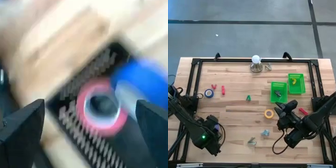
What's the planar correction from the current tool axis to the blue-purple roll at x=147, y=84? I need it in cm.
right: 5.1 and up: 0.3
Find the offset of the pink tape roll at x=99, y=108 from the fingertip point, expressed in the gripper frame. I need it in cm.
right: 2.1, down: 4.7 and forward: 8.1
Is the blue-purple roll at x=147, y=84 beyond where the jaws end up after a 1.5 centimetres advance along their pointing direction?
Yep.
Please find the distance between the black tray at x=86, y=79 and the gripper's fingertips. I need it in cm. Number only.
9.7
